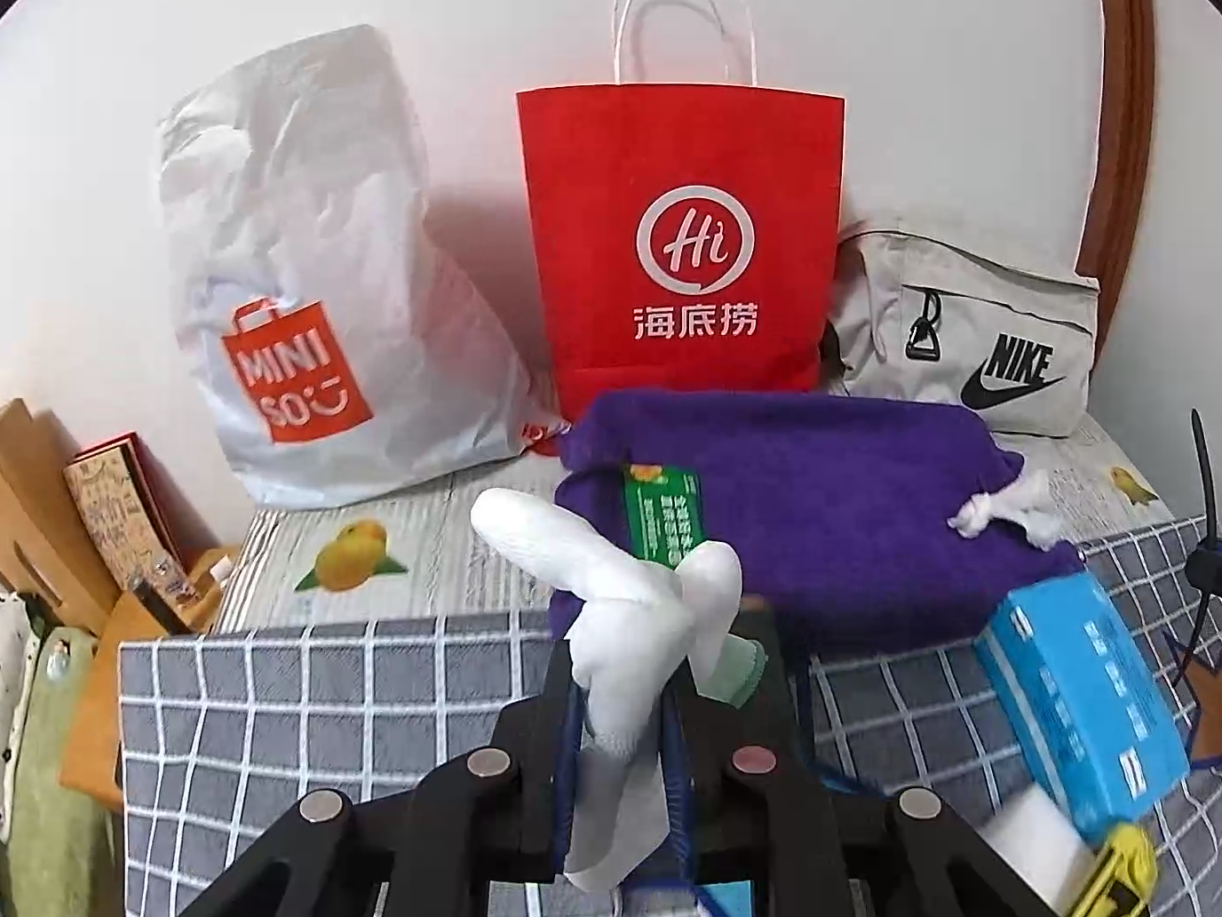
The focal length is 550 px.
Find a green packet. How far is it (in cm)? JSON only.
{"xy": [660, 514], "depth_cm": 36.4}
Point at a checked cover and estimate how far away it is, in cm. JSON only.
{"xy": [313, 701], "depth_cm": 26.7}
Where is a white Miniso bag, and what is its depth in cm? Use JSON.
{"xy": [305, 292], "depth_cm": 25.3}
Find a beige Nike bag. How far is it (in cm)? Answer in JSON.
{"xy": [971, 337], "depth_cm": 38.7}
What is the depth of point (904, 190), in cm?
43.6
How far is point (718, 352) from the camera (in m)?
0.416
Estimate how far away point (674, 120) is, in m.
0.287
